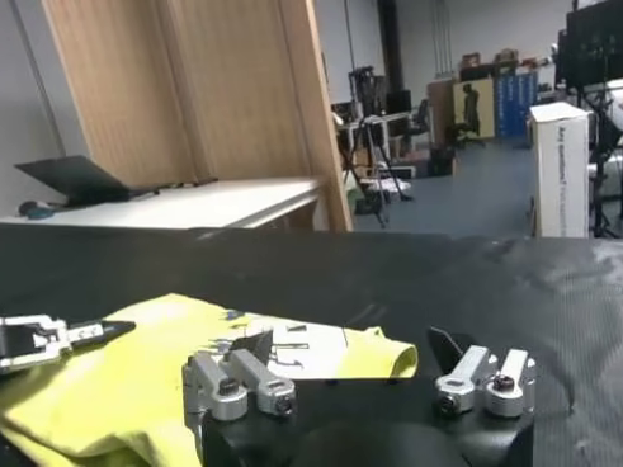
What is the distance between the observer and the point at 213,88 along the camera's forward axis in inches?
69.26

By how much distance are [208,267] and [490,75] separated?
6.629 meters

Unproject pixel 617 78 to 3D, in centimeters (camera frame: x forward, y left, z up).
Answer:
(170.1, -129.8, 66.0)

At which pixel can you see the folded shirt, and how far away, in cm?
(166, 369), 32.0 cm

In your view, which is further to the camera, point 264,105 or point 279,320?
point 264,105

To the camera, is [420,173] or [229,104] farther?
[420,173]

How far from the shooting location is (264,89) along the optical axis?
5.492 ft

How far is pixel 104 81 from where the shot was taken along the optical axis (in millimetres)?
2077

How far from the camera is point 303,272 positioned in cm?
56.3

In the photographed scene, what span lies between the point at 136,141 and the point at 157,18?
0.637m

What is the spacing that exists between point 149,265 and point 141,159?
1696mm

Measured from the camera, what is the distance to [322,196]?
1392 mm

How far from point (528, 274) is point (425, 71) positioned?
262.89 inches

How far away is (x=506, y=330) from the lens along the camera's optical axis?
1.146 ft

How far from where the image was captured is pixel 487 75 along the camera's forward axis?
6.149 m

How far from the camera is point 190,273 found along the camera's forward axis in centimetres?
64.0

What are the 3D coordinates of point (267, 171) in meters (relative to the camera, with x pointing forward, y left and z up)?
(1.784, 0.186, 0.260)

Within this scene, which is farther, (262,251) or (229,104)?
(229,104)
